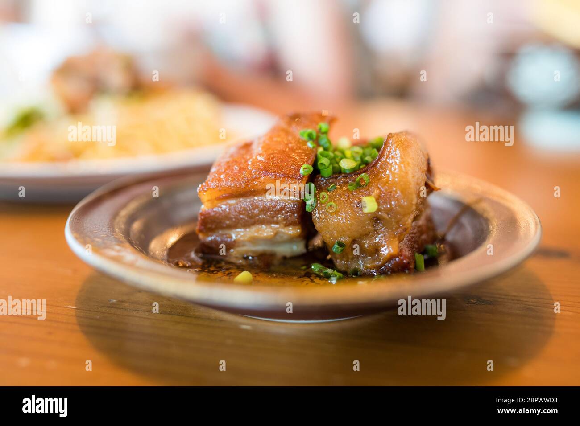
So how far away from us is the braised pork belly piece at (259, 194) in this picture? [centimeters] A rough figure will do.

about 25 cm

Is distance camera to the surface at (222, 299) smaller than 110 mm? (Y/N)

N

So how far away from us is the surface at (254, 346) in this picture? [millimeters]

about 216 mm

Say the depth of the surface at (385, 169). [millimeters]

about 239 mm

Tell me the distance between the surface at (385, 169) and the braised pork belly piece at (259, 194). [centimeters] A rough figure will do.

about 5 cm

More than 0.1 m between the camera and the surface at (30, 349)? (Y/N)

Y

